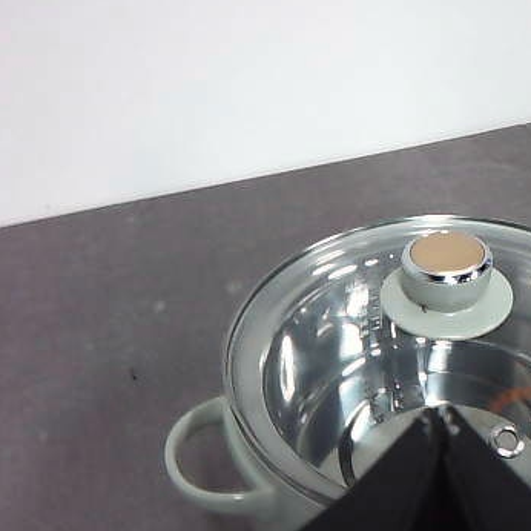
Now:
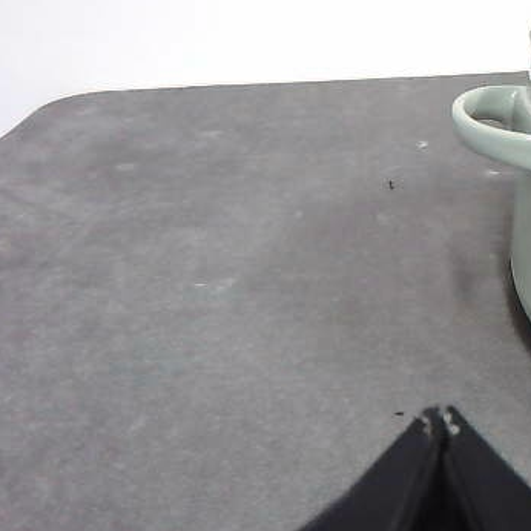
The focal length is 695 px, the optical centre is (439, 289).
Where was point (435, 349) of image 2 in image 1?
out of view
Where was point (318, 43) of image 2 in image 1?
[29, 182]
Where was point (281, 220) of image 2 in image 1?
[27, 449]
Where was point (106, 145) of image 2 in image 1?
out of view
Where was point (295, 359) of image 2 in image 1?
out of view
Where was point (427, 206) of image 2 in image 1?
[172, 399]
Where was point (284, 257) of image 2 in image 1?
[38, 502]
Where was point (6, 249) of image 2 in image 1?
out of view
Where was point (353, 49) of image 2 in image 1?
[70, 182]
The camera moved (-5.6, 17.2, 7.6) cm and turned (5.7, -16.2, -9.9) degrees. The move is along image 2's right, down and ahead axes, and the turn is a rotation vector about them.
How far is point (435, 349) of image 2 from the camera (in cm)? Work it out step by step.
Same point in image 1: out of view, so can't triangulate
Depth: about 34.8 cm
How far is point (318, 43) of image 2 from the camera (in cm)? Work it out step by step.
Same point in image 1: (29, 182)
Lens distortion: small
Corrected for the turn = (29, 182) rotated by (-5.7, 16.2, 9.9) degrees = (279, 215)
Parallax in y = 215 - 43 = 172 px
Pixels from centre = 215 - 289 = -74 px
Depth = (focal length * move down - pixels from centre * move ahead) / parallax = (695 * 17.2 - (-74) * 7.6) / 172 = (11954 - (-562.4)) / 172 = 12516.4 / 172 = 72.8 cm
